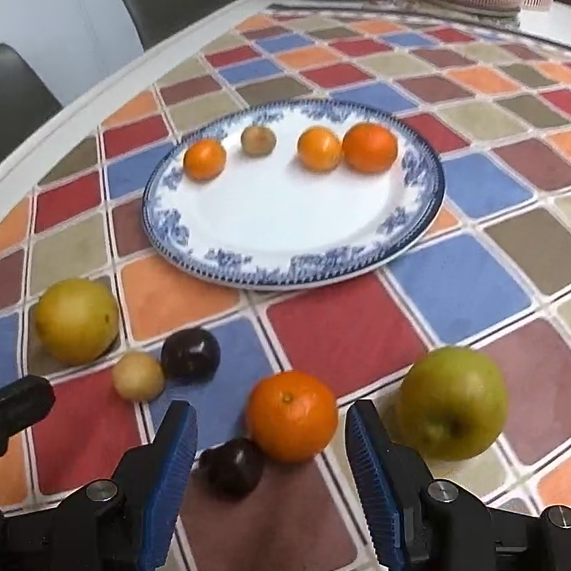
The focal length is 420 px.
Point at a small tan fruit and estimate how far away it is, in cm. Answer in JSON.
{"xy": [139, 376], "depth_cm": 19.9}
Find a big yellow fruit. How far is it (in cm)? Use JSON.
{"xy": [77, 320], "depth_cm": 20.5}
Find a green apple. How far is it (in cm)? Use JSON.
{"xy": [453, 402], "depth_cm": 14.7}
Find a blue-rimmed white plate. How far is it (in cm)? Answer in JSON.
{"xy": [286, 217], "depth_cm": 27.9}
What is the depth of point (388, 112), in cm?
35.7
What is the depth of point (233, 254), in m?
0.256
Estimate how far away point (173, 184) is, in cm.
31.1
